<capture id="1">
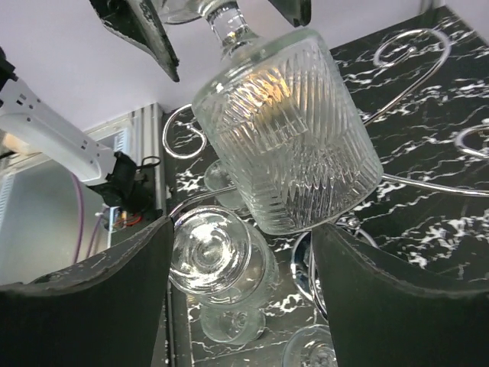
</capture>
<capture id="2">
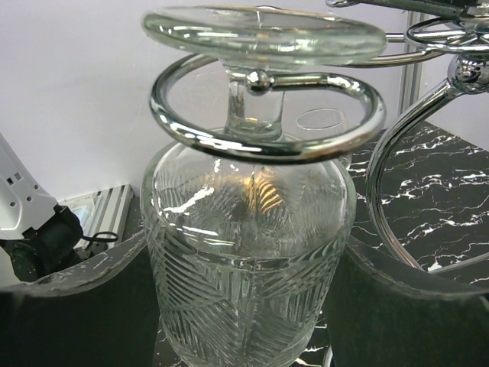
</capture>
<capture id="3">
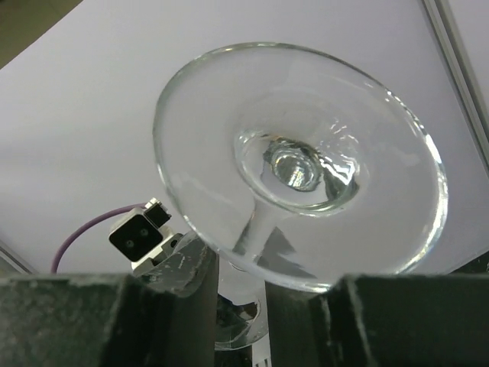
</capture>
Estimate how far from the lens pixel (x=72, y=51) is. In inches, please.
21.6 in
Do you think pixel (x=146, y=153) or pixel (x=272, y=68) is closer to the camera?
pixel (x=272, y=68)
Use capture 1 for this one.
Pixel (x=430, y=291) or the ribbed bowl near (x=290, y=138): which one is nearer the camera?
pixel (x=430, y=291)
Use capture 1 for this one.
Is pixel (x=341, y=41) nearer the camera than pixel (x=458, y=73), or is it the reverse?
pixel (x=458, y=73)
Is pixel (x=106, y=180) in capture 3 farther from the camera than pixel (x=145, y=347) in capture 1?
yes
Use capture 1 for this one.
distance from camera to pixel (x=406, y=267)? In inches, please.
3.3 in
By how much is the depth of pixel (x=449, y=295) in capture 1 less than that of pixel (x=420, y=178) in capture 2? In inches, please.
20.0 in
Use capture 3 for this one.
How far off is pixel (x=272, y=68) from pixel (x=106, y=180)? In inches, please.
24.2 in
